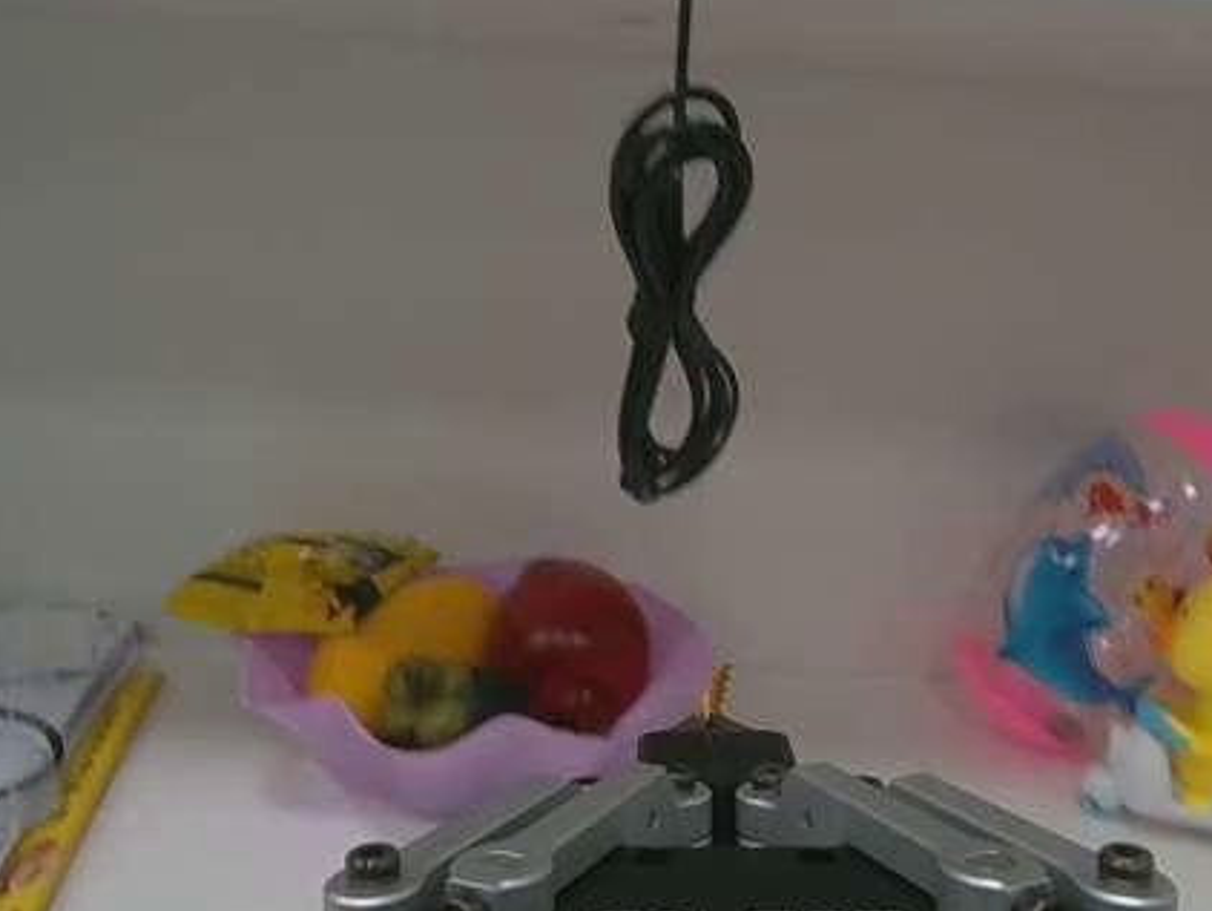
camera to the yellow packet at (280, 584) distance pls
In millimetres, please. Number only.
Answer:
526
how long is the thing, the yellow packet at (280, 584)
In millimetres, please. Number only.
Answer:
100
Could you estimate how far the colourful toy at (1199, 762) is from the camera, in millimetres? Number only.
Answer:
473
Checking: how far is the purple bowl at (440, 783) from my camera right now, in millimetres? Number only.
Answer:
434
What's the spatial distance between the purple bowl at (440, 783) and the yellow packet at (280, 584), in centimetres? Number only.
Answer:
14.8
